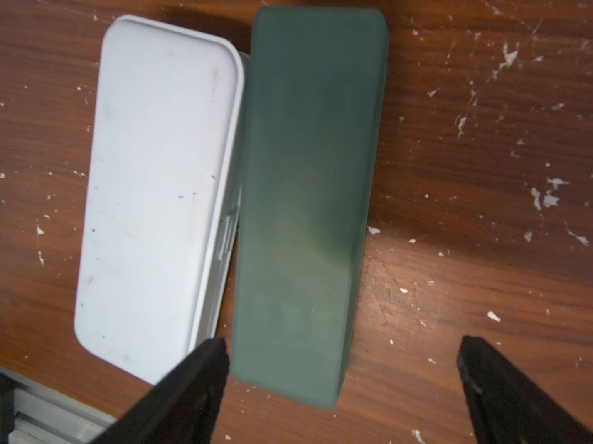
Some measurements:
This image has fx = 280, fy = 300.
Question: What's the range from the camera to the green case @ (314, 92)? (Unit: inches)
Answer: Close to 5.6 in.

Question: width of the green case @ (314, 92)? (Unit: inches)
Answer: 2.7 in, roughly.

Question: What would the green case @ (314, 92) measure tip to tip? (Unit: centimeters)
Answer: It comes to about 19.5 cm.

